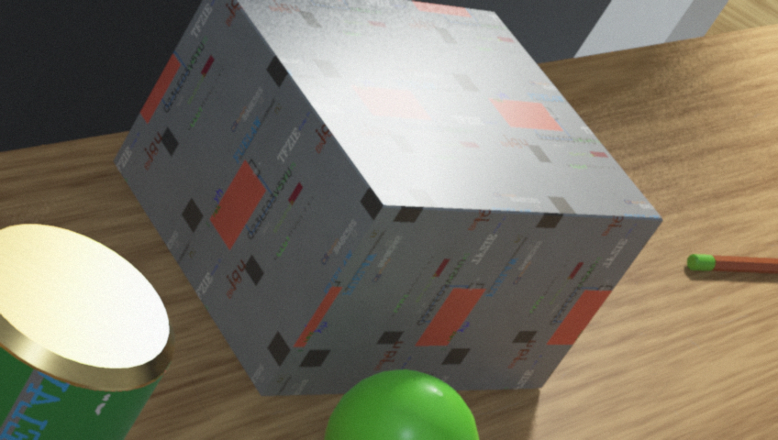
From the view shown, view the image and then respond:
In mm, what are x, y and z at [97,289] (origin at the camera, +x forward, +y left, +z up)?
(645, 83, -20)

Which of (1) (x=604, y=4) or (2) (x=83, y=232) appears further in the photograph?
(1) (x=604, y=4)

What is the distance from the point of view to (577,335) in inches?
37.27

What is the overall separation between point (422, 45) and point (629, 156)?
28.2 cm

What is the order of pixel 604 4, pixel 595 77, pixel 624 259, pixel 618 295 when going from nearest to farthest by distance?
pixel 624 259 → pixel 618 295 → pixel 595 77 → pixel 604 4

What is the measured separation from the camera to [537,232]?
875 mm

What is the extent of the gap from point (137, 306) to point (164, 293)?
0.233 metres

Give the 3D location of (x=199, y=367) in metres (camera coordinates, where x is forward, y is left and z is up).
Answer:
(0.855, 0.071, -0.055)

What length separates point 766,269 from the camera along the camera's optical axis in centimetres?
115.1

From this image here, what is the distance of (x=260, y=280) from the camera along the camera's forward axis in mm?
861

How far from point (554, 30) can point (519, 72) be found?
70.6cm

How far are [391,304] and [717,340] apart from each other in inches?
10.54

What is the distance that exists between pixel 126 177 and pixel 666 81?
1.475ft

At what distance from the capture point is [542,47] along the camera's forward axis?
1660mm

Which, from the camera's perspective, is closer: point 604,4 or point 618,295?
point 618,295

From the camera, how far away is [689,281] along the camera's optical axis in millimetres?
1108

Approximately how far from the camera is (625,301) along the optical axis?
41.77 inches

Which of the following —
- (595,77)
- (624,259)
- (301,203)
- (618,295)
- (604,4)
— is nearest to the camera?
(301,203)

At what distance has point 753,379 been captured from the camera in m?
1.065

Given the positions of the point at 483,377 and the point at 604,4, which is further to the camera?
the point at 604,4

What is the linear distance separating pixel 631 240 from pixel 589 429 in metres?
0.092

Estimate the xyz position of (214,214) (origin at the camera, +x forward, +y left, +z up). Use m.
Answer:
(0.883, 0.068, 0.002)

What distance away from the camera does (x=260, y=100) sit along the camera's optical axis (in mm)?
865
